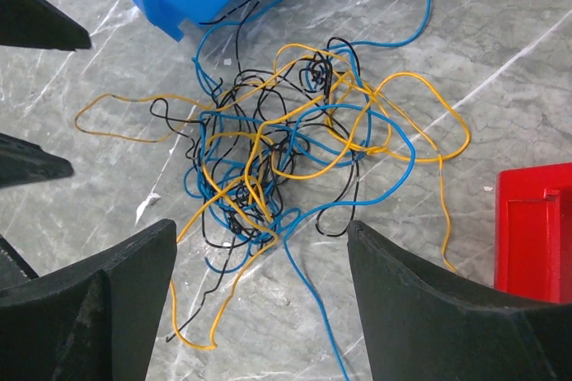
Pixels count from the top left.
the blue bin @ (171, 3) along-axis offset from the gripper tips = 170mm
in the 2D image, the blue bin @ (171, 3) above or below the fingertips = above
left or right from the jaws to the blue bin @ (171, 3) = left
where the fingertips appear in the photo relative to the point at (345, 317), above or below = above
